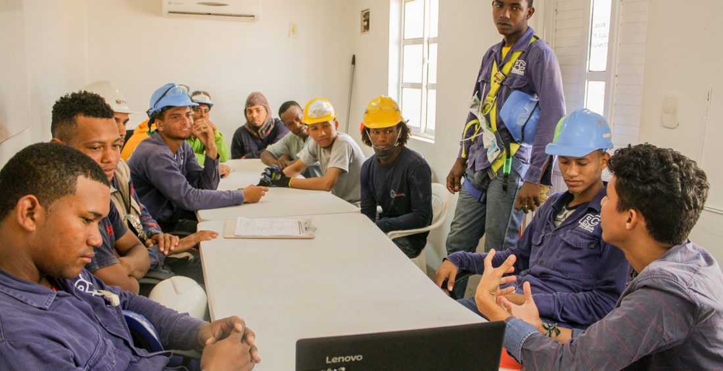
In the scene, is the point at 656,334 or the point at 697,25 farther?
the point at 697,25

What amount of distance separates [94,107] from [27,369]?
1335 millimetres

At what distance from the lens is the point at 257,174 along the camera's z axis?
4129mm

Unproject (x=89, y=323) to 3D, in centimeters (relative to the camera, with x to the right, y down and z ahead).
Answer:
(-58, 29, 110)

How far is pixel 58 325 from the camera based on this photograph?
39.7 inches

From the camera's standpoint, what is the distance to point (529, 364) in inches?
49.7

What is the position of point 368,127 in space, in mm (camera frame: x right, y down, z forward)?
(41, -338, 3045)

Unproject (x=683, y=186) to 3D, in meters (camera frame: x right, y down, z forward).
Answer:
(0.75, 0.00, 1.20)

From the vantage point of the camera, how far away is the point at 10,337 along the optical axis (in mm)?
908

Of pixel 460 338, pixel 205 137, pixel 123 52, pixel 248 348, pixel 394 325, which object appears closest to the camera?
pixel 460 338

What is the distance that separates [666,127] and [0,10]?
8.89 ft

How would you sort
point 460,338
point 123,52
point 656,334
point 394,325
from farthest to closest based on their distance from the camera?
1. point 123,52
2. point 394,325
3. point 656,334
4. point 460,338

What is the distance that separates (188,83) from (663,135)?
16.6ft

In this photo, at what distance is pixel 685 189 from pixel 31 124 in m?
2.96

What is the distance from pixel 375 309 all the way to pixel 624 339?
0.71 metres

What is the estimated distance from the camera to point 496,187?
2.59 metres

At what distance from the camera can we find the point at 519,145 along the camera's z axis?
253cm

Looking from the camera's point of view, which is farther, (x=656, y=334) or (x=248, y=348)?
(x=248, y=348)

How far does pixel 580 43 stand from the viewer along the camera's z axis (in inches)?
107

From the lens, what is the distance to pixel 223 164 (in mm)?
4113

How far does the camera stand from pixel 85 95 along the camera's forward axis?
2062 millimetres

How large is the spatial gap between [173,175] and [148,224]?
388 mm
